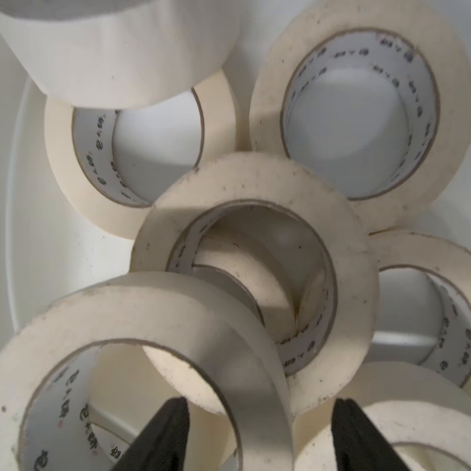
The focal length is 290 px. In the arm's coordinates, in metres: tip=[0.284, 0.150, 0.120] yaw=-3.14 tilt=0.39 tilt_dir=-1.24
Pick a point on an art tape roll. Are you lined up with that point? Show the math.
Art tape roll: pixel (393, 38)
Where the gripper would land: (267, 411)
Gap right in the picture: about 0.056 m
Gap up in the picture: about 0.150 m
Picture right, in the arm's axes = (cos(yaw), sin(yaw)) = (cos(-3.14), sin(-3.14)) = (-1.000, -0.002)
Picture up, in the arm's axes = (-sin(yaw), cos(yaw)) = (0.002, -1.000)
Move = gap right * picture right + gap up * picture up = 0.056 * (-1.000, -0.002) + 0.150 * (0.002, -1.000) = (-0.056, -0.150) m
New position = tip + move = (0.284, 0.150) + (-0.056, -0.150) = (0.228, 0.000) m
Distance to move = sqrt((-0.056)^2 + (-0.150)^2) = 0.160 m
Lined up (within 0.02 m)? 0.160 >= 0.02, so no
